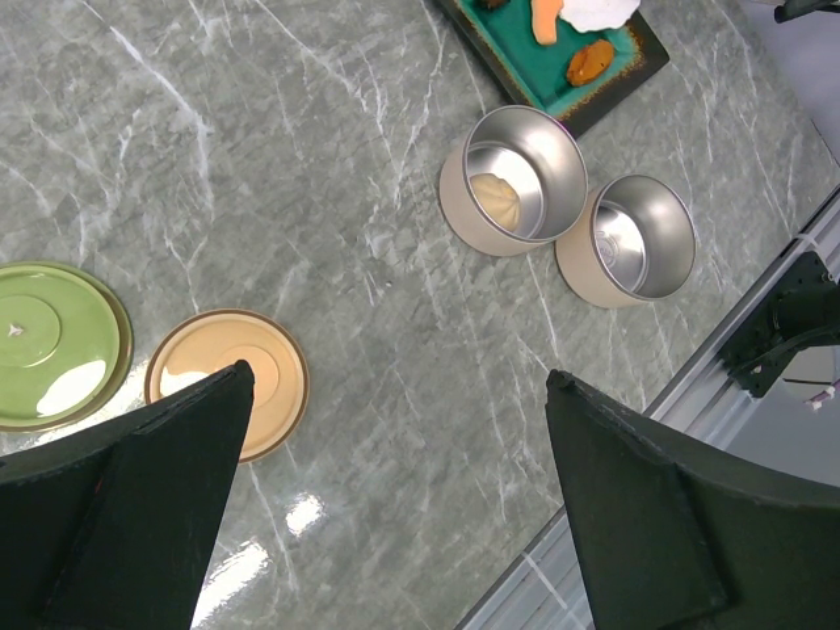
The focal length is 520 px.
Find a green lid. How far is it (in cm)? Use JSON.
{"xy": [59, 331], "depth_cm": 33.9}
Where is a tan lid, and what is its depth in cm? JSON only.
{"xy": [219, 337], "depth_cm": 37.4}
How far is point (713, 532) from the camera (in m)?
0.065
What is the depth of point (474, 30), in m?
0.469
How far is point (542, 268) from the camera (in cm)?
48.5
